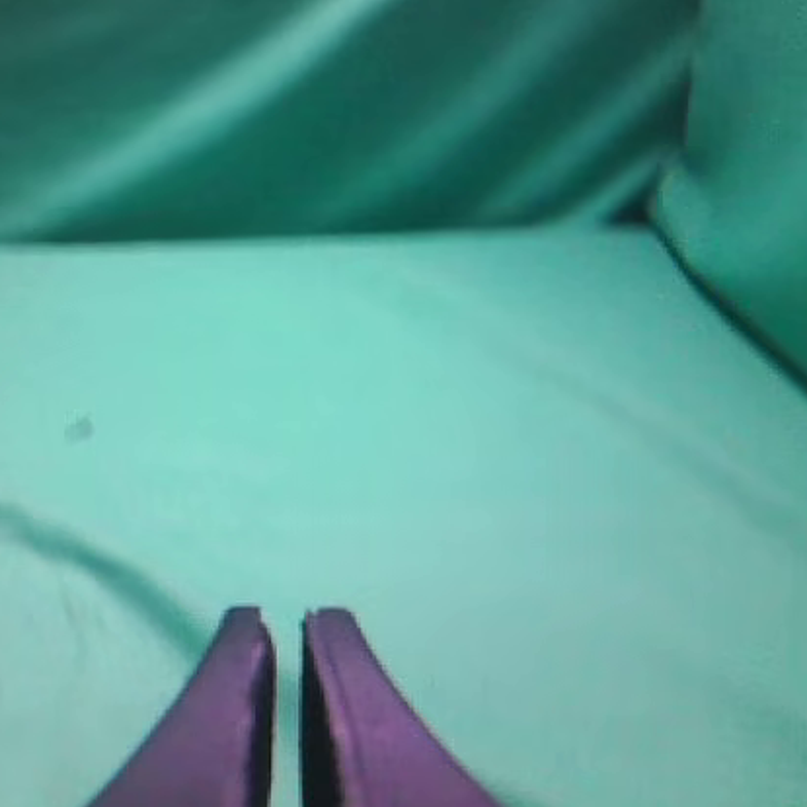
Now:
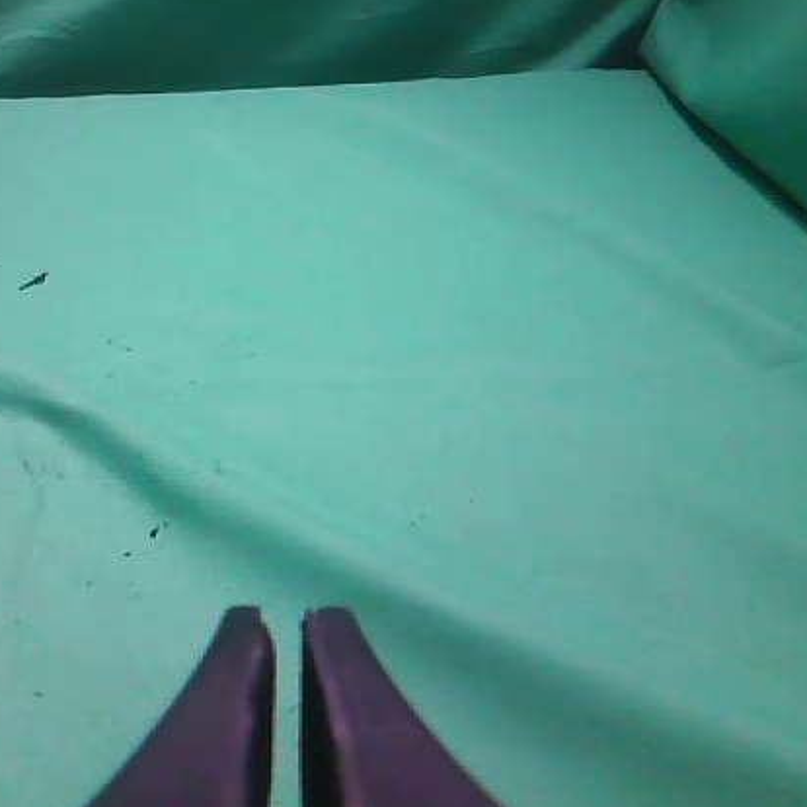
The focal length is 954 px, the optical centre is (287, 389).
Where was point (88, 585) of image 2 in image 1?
[125, 735]
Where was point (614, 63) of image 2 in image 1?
[623, 220]
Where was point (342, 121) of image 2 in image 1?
[367, 276]
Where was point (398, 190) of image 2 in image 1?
[419, 345]
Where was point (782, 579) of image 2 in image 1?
[782, 747]
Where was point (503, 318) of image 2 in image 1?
[518, 475]
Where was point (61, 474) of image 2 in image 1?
[101, 622]
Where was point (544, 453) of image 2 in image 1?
[557, 612]
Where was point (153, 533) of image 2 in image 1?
hidden
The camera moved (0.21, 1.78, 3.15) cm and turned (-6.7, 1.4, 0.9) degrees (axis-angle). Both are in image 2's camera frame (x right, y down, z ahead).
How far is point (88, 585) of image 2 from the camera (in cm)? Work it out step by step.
Match in image 1: (125, 735)
Lens distortion: small
Corrected for the turn = (125, 735) rotated by (6.7, -1.4, -0.9) degrees = (111, 617)
Shift in y = 617 − 585 = 32 px
Pixels from centre = 617 − 389 = 228 px
Depth = (focal length × move down − pixels from centre × move ahead) ÷ shift = (954 × 1.78 − 228 × 3.15) ÷ 32 = (1698.12 − 718.2) ÷ 32 = 979.92 ÷ 32 = 30.6 cm
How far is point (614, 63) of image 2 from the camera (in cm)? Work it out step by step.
Match in image 1: (623, 220)
Lens distortion: small
Corrected for the turn = (623, 220) rotated by (6.7, -1.4, -0.9) degrees = (602, 99)
Shift in y = 99 − 63 = 36 px
Pixels from centre = 99 − 389 = -290 px
Depth = (focal length × move down − pixels from centre × move ahead) ÷ shift = (954 × 1.78 − (-290) × 3.15) ÷ 36 = (1698.12 − (-913.5)) ÷ 36 = 2611.62 ÷ 36 = 72.5 cm
